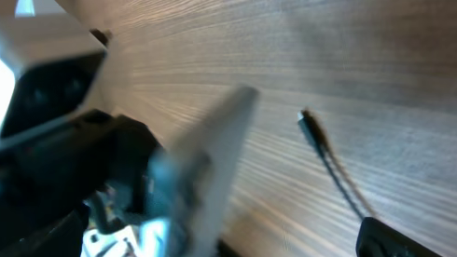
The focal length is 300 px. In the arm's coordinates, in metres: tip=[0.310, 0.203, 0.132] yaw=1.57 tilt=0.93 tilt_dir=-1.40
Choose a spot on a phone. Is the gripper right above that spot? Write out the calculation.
Phone: pixel (205, 172)
Spot straight below the gripper: (219, 231)
Error right in the image: about -0.014 m
Error up in the image: about 0.012 m
Image right, in the arm's axes = (cos(yaw), sin(yaw)) = (cos(1.57), sin(1.57)) = (0.001, 1.000)
Image up, in the arm's axes = (-sin(yaw), cos(yaw)) = (-1.000, 0.001)
Move = error right * image right + error up * image up = -0.014 * (0.001, 1.000) + 0.012 * (-1.000, 0.001) = (-0.012, -0.014) m
Goal = tip + move = (0.310, 0.203) + (-0.012, -0.014) = (0.298, 0.189) m
Distance to move = sqrt((-0.012)^2 + (-0.014)^2) = 0.018 m
Lined up (within 0.02 m)? 0.018 < 0.02, so yes
